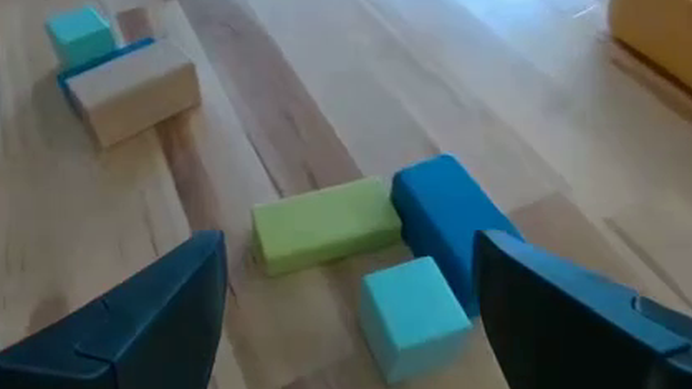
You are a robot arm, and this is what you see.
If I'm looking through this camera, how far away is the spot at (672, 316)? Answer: 2.9 inches
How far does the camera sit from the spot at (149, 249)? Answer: 9.3 inches
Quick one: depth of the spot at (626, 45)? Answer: 13.6 inches
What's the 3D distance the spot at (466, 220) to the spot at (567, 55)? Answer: 7.0 inches
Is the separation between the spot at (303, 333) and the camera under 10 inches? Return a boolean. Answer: True
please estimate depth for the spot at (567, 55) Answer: 13.3 inches
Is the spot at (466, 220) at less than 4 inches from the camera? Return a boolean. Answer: False
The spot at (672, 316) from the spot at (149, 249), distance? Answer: 8.2 inches
